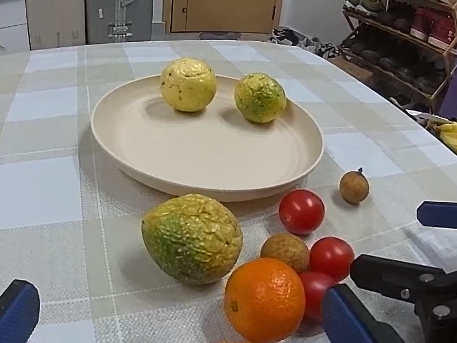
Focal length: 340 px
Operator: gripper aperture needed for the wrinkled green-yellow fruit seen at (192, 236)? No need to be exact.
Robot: approximately 0.05 m
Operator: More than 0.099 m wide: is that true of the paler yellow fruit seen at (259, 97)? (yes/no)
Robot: no
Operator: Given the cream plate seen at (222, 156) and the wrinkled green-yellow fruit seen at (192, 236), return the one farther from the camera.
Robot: the cream plate
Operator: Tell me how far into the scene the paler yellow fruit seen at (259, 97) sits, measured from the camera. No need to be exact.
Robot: approximately 0.29 m
